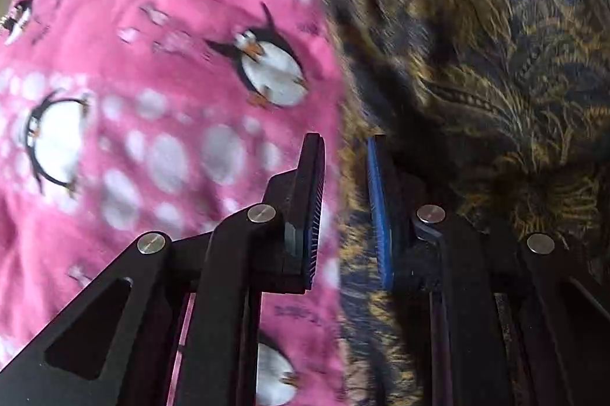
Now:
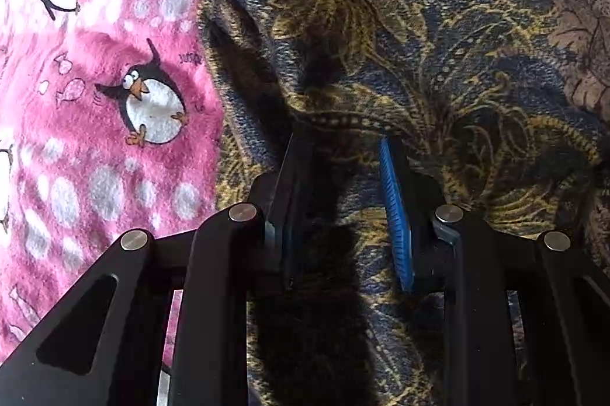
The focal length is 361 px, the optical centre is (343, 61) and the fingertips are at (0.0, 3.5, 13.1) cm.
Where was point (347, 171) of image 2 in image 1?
[456, 140]
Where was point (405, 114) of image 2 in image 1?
[500, 95]
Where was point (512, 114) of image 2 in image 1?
[571, 107]
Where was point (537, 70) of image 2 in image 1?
[588, 77]
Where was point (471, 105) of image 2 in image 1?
[543, 97]
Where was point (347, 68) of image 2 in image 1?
[457, 53]
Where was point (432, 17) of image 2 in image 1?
[515, 25]
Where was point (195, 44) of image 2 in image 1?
[314, 16]
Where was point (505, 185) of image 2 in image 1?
[575, 158]
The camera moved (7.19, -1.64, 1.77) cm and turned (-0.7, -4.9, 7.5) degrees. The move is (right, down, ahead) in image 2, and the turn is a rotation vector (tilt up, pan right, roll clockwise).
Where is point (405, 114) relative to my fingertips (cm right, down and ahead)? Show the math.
In image 1: (500, 95)
Lens distortion: too large to triangulate
Estimated depth ≈ 14.6 cm
Right of the camera = (x - centre x) * depth / focal length = (405 - 343) * 14.6 / 361 = 2.5 cm
Down from the camera = (y - centre y) * depth / focal length = (114 - 61) * 14.6 / 361 = 2.1 cm
From the fingertips = (right, down, depth) - fingertips = (2.5, 2.1, 14.6) - (0.0, 3.5, 13.1) = (2.5, -1.4, 1.5) cm
Between the fingers? no
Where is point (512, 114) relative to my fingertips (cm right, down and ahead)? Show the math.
In image 1: (571, 107)
Lens distortion: too large to triangulate
Estimated depth ≈ 14.7 cm
Right of the camera ≈ 7.5 cm
Down from the camera ≈ 2.4 cm
From the fingertips = (right, down, depth) - fingertips = (7.5, 2.4, 14.7) - (0.0, 3.5, 13.1) = (7.5, -1.1, 1.6) cm
Between the fingers? no
